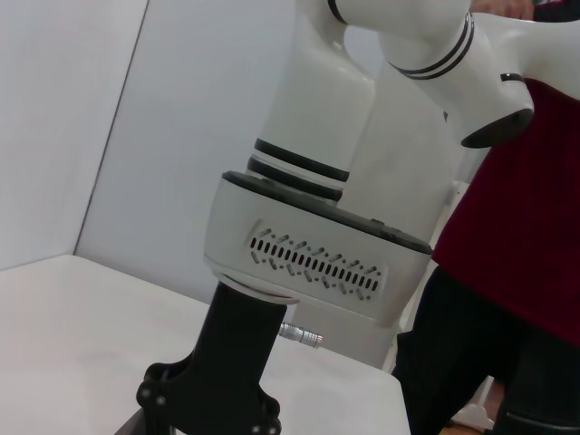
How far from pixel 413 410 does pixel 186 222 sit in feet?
2.167

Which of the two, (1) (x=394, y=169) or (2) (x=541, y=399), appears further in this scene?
(1) (x=394, y=169)

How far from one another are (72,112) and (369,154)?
1.254 m

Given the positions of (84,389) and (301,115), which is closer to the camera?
(301,115)

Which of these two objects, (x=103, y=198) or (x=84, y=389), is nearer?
(x=84, y=389)

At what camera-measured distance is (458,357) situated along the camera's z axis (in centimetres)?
112.9

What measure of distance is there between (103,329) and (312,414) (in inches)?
11.17

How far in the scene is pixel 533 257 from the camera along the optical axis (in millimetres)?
985

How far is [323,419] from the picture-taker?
0.663 meters

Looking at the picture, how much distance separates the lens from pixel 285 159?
33.5 centimetres

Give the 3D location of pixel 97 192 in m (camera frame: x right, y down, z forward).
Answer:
(-0.316, -0.047, 0.939)

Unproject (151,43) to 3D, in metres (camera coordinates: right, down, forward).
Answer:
(-0.213, -0.284, 0.896)

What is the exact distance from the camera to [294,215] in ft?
1.052

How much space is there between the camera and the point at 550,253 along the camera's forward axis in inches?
38.05

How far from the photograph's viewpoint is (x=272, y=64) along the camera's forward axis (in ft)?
2.961

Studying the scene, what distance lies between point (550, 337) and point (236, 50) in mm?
746

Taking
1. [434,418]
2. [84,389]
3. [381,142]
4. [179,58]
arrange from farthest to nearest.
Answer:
[381,142], [434,418], [179,58], [84,389]

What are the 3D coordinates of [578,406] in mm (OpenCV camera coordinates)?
(528, 335, 998)

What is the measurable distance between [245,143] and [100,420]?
0.522 meters

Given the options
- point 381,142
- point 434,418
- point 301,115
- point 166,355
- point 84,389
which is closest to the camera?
point 301,115

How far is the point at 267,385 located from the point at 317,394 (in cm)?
7.2

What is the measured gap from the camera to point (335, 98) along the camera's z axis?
0.331 m

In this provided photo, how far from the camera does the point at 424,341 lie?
3.824 feet
